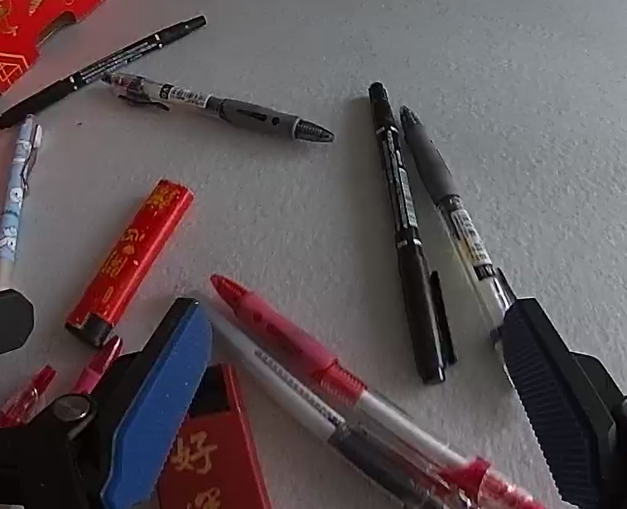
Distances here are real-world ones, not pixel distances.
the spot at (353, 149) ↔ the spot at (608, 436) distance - 0.172 m.
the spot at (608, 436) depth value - 0.069 m.
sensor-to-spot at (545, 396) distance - 0.089 m.
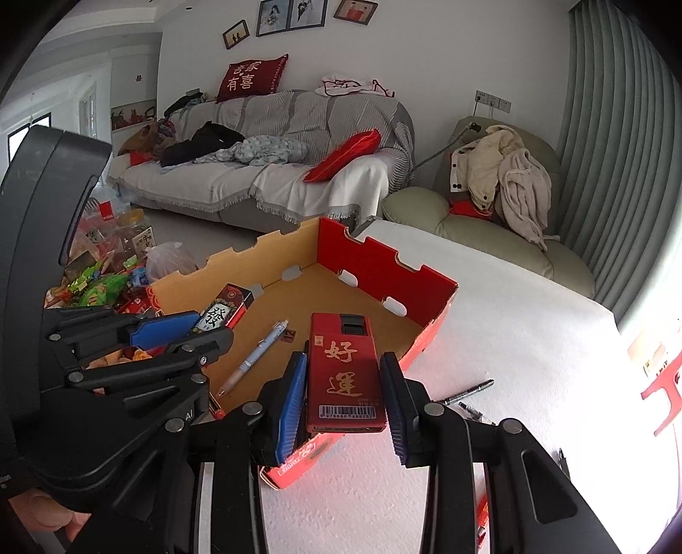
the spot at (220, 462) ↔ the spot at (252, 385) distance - 0.225 m.
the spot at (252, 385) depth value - 0.261 m.
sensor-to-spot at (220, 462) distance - 0.053 m.
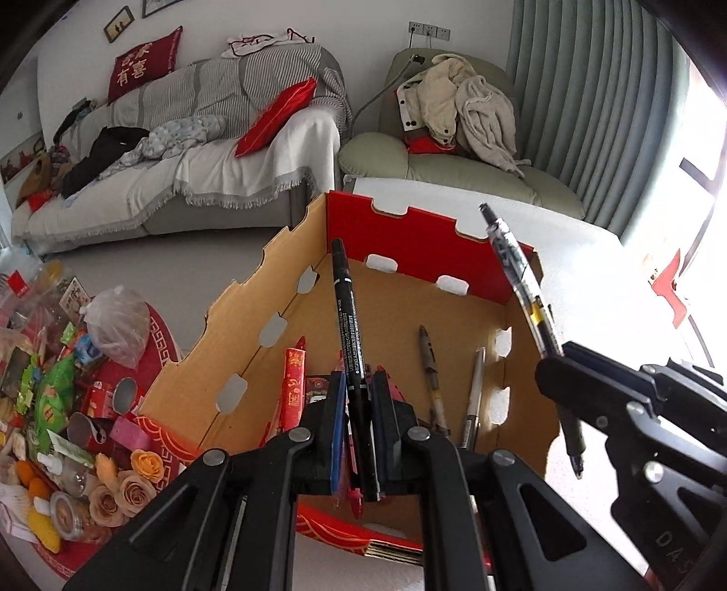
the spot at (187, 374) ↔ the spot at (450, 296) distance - 0.278 m.
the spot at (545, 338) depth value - 0.097 m.
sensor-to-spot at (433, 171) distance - 0.851 m.
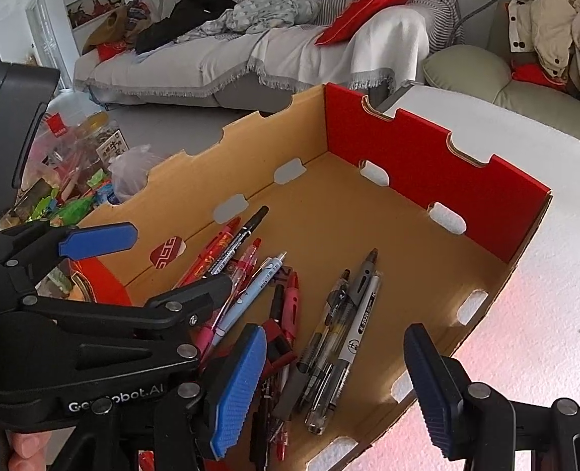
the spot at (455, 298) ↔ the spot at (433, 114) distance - 0.305 m.
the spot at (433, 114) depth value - 0.398 m.
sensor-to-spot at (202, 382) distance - 0.083 m.
